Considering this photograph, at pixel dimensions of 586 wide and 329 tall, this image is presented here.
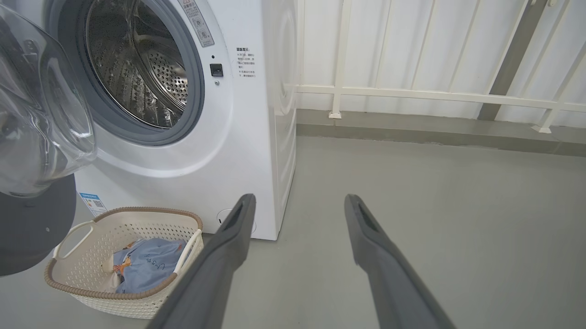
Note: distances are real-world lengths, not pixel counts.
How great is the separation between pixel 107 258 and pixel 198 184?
277 millimetres

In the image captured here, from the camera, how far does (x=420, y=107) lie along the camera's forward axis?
1230 millimetres

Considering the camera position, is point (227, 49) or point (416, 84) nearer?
point (227, 49)

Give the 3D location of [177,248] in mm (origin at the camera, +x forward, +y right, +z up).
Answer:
(515, -260, -195)

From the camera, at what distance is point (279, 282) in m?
0.534

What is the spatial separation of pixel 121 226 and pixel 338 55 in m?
1.083

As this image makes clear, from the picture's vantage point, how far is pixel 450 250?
59.9cm

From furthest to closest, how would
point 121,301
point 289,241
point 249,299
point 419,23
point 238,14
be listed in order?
1. point 419,23
2. point 289,241
3. point 249,299
4. point 121,301
5. point 238,14

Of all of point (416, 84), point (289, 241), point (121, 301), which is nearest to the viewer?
point (121, 301)

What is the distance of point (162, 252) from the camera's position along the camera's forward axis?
1.631 feet

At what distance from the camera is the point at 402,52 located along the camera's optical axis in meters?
1.056

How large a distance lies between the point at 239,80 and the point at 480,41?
118.0cm

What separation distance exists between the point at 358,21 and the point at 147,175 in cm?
105.6

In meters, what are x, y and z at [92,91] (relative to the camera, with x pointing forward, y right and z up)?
(0.492, -0.445, 0.161)

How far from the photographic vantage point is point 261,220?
57.2cm

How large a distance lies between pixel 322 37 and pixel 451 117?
32.30 inches

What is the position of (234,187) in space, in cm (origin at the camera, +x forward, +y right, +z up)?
(52.4, -13.2, -5.6)

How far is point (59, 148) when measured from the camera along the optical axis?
0.995 ft

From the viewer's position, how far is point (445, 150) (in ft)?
3.429

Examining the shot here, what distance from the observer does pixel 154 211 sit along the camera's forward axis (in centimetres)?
56.5

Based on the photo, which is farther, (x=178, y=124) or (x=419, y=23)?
(x=419, y=23)

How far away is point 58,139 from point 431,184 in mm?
1008

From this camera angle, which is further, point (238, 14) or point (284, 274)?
point (284, 274)
